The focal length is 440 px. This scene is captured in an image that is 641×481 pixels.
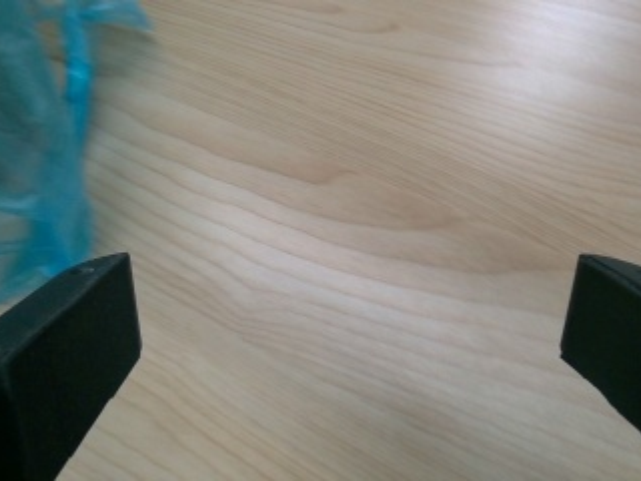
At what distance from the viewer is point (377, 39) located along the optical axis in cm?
22.9

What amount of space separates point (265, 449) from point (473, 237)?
113 millimetres

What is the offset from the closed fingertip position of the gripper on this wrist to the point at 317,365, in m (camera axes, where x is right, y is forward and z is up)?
(-0.008, 0.045, -0.039)

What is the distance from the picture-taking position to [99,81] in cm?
22.0

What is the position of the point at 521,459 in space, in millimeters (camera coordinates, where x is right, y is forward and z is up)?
(66, 143, -72)

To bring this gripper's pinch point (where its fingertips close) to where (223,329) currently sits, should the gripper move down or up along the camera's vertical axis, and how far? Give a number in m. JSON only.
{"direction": "down", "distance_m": 0.027}

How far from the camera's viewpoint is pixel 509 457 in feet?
0.471

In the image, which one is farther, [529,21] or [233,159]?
[529,21]

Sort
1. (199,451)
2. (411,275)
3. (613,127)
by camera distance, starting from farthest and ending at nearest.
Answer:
(613,127), (411,275), (199,451)

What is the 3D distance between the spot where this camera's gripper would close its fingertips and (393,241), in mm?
70

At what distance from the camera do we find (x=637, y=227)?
17.9 cm

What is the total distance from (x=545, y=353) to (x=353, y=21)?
0.620 ft

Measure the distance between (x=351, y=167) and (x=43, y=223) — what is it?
0.443ft

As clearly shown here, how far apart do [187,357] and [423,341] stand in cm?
8.7

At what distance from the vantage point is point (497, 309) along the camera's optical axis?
165 mm

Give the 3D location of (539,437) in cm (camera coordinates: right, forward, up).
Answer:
(7.3, 14.6, -6.6)

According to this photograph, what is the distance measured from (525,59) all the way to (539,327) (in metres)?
0.140

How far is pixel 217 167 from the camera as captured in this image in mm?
196

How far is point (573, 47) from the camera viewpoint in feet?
0.735

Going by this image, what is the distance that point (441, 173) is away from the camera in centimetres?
19.2

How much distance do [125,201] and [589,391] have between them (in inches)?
7.71

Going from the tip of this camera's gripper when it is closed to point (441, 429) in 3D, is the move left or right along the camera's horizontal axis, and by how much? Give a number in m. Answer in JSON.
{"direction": "right", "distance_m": 0.034}

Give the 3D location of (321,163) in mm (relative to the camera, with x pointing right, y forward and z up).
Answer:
(0, 196, 35)

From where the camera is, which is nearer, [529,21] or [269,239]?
[269,239]

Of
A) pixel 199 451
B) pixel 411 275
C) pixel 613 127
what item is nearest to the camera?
pixel 199 451

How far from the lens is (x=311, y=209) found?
18.5cm
